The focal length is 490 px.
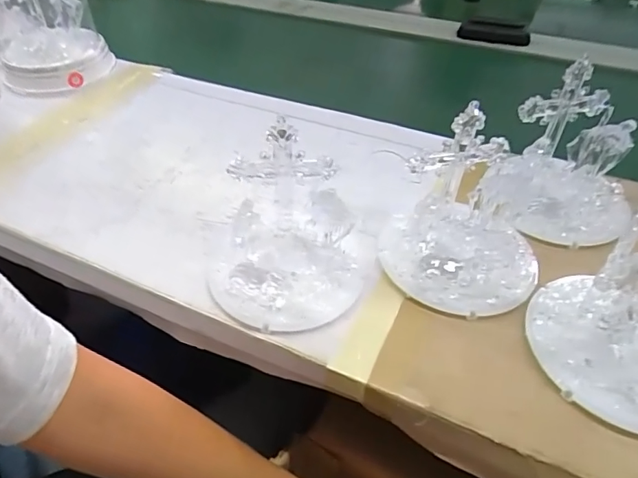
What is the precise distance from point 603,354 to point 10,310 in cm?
37.7

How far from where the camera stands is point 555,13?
1.06 meters

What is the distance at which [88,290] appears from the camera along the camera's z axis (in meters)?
0.44

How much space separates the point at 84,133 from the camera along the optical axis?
0.57m

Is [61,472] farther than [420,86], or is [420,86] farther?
[420,86]

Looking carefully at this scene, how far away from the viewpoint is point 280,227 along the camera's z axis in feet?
1.42

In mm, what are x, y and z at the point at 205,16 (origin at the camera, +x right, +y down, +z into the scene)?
(-226, -441, 945)

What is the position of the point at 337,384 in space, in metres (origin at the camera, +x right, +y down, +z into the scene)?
(0.013, 0.106, 0.364)

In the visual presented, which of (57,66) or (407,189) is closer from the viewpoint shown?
(407,189)

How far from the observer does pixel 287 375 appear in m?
0.39

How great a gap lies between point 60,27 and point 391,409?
2.239 feet

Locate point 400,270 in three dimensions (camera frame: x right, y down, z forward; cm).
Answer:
(6.7, 2.6, 41.7)

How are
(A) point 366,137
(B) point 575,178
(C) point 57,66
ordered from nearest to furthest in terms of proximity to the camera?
(B) point 575,178
(A) point 366,137
(C) point 57,66

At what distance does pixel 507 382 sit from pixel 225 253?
238 mm

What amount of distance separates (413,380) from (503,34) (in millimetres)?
617

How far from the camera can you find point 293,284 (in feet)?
1.30

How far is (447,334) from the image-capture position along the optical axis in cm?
38.2

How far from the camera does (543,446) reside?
32.3 centimetres

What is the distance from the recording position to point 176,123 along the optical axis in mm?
603

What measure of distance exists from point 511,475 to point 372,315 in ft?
0.45

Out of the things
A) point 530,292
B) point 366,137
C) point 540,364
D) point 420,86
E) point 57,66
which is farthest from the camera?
point 420,86

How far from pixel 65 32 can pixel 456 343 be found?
67.6 cm

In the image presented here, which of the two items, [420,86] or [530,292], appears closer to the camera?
[530,292]
